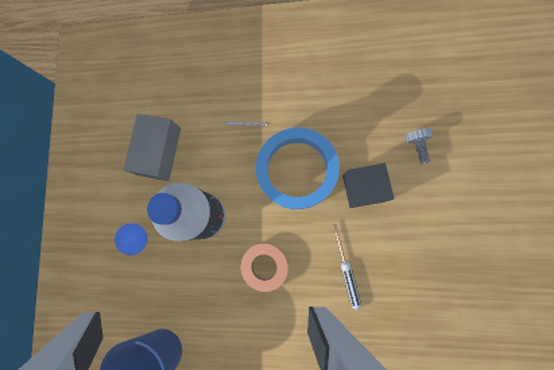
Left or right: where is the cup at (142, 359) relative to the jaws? Left
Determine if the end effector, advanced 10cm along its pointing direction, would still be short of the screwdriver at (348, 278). Yes
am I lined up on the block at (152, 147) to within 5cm No
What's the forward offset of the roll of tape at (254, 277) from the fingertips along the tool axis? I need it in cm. 23.4cm
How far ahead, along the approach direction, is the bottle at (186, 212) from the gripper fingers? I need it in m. 0.175m
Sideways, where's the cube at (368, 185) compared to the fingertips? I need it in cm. Right: 17.9cm
